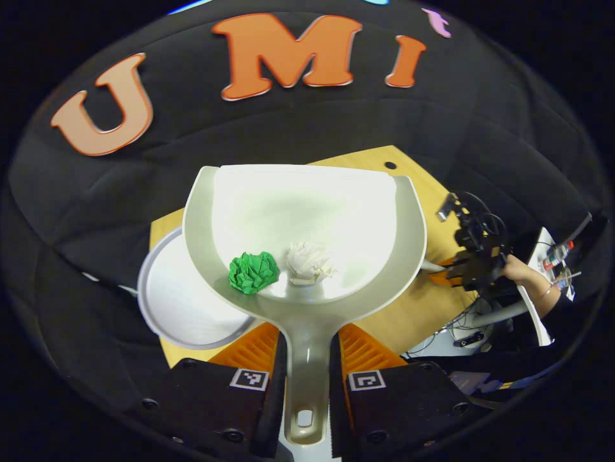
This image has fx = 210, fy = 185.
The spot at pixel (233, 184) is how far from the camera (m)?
The camera is 0.171 m from the spot at pixel (233, 184).
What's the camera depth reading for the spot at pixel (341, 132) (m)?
0.602 m.
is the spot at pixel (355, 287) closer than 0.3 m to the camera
Yes.
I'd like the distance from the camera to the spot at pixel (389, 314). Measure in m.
Around 0.483 m.
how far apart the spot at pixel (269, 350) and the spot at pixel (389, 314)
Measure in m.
It comes to 0.495 m.
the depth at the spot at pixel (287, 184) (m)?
The spot at pixel (287, 184) sits about 0.173 m away.
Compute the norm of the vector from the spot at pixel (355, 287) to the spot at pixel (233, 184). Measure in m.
Somewhere around 0.145 m.
